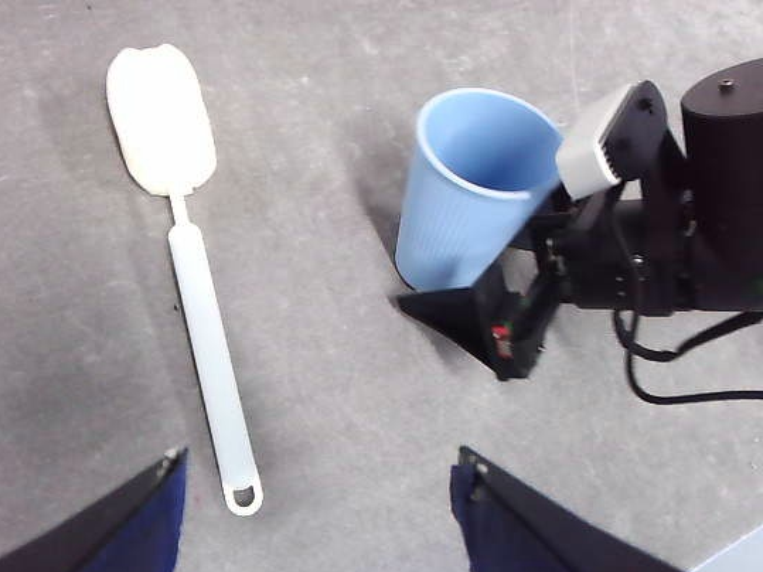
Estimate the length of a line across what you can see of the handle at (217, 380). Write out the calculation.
True span ≈ 16.7 cm
Edge pixels: (182, 221), (247, 514)
Apparent span = √((247 - 182)² + (514 - 221)²) = 300 px
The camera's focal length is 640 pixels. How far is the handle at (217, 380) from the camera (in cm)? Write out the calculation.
Depth = focal length × true span / apparent span = 640 × 16.7 / 300 = 35.6 cm
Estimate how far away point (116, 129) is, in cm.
38.2
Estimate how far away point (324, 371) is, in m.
0.382
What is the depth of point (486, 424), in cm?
39.8
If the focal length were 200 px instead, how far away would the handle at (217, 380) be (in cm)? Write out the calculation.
Depth = focal length × true span / apparent span = 200 × 16.7 / 300 = 11.1 cm
